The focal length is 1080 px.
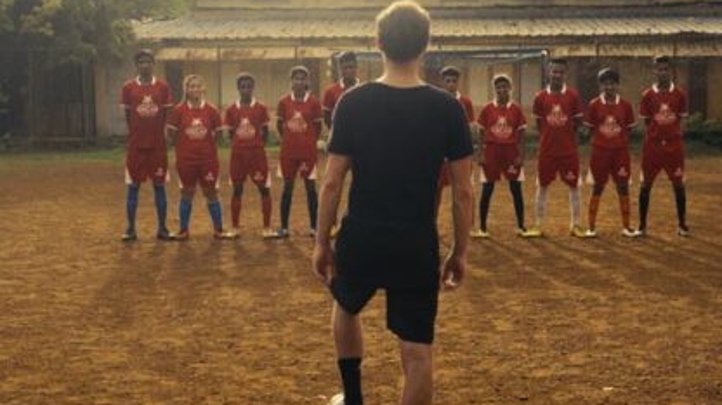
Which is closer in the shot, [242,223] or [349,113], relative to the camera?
[349,113]

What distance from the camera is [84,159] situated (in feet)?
88.2

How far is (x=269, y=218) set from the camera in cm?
1306

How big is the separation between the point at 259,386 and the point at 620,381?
7.08ft

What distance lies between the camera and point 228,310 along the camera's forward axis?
8.67 meters

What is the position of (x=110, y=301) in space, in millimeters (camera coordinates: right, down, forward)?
(-2105, 831, 9073)

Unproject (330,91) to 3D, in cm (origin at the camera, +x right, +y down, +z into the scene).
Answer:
(-37, -135, 1316)

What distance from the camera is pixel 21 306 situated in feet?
29.2

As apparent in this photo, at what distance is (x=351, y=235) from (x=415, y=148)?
0.48 metres

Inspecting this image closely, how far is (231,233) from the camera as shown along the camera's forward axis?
1283 centimetres

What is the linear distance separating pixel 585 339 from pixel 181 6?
4260 cm

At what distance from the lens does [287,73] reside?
33677 millimetres

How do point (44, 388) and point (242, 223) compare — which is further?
point (242, 223)

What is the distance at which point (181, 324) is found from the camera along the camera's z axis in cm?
816

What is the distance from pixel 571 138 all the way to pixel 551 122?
0.34 m

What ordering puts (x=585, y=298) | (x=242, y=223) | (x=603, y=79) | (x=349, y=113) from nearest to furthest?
1. (x=349, y=113)
2. (x=585, y=298)
3. (x=603, y=79)
4. (x=242, y=223)

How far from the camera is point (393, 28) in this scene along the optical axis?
4.60 meters

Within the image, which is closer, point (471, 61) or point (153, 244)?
point (153, 244)

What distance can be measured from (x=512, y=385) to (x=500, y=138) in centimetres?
660

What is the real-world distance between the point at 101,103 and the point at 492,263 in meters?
24.5

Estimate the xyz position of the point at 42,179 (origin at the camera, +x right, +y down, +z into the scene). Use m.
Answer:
(-6.22, -0.44, 21.17)

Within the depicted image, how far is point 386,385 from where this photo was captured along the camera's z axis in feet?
21.1

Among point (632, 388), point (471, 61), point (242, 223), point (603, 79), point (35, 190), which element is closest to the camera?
point (632, 388)
